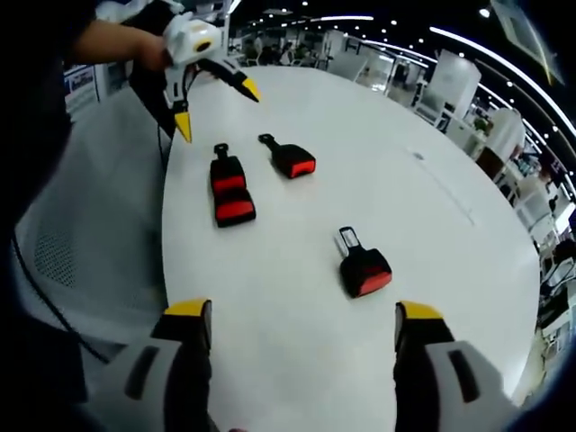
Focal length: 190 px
Input: which is nearer, the point at <410, 229> or the point at <291, 323>
Output: point at <291, 323>
Input: what depth is the point at <315, 283> at
(Unit: centimeters) Number only.
Output: 20.0
Input: Is the camera closer to the point at <449, 201> than to the point at <436, 148>? (yes/no)
Output: Yes
Input: From this vantage point, how far off is the point at <151, 279>, in centimeters? Number only.
Output: 18.5
Input: In this photo, does the point at <292, 258> lie less than 50 cm from the point the shot was taken from? (yes/no)
Output: Yes
Input: How distant is the point at <291, 323> from the point at <151, 279>, in centimeters? Number only.
Output: 18.2
